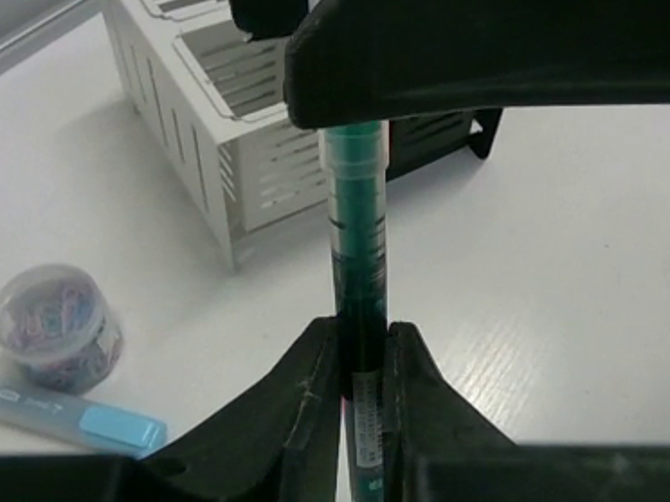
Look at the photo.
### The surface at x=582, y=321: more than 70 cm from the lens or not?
nope

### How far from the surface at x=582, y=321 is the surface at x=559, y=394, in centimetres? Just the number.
5.9

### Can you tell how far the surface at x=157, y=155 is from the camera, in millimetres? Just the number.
529

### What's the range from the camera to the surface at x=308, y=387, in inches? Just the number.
4.1

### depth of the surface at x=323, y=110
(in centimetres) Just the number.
9.8

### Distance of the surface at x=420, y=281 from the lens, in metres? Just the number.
0.476

